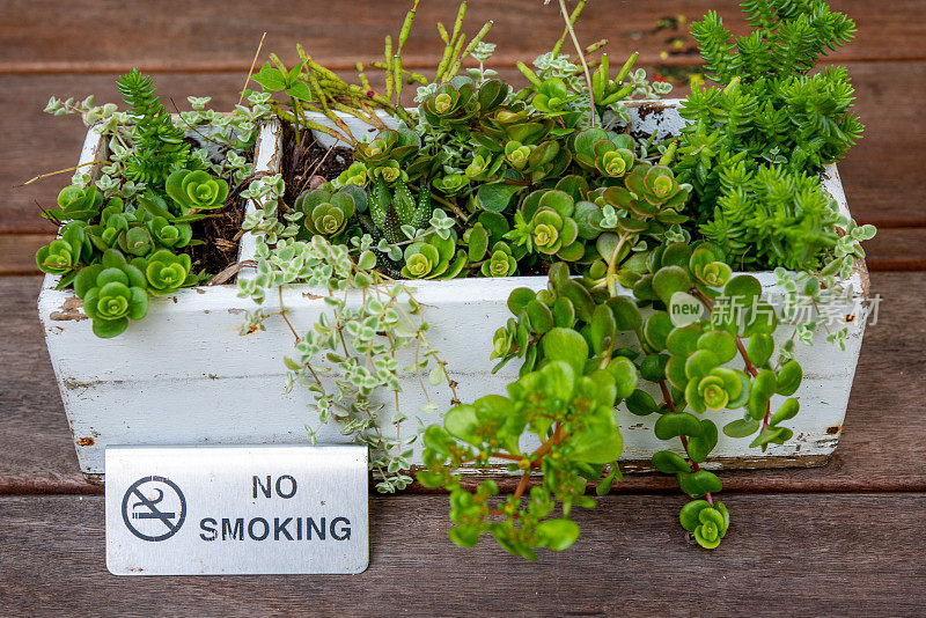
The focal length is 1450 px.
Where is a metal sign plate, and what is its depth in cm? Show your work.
Location: (237, 510)
Opposite edges: (108, 510), (367, 510)
Size in the image = 367 - 108 = 259 px
Actual size ~ 12.4 cm
Distance = focal length * actual size / size in the image = 1450 * 12.4 / 259 = 69.4 cm
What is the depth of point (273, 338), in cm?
66.7
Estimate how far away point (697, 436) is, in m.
0.666
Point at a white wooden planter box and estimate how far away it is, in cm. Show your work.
Location: (247, 373)
Opposite edges: (56, 361), (854, 355)
Size in the image = sqrt((854 - 56)**2 + (361 - 355)**2) = 798 px
Actual size ~ 37.5 cm
Distance = focal length * actual size / size in the image = 1450 * 37.5 / 798 = 68.1 cm
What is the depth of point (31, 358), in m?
0.791
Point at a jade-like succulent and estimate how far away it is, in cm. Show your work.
Location: (111, 293)
Opposite edges: (109, 249), (115, 336)
Size in the image = sqrt((115 - 109)**2 + (336 - 249)**2) = 87 px
Actual size ~ 3.9 cm
Distance = focal length * actual size / size in the image = 1450 * 3.9 / 87 = 65.0 cm
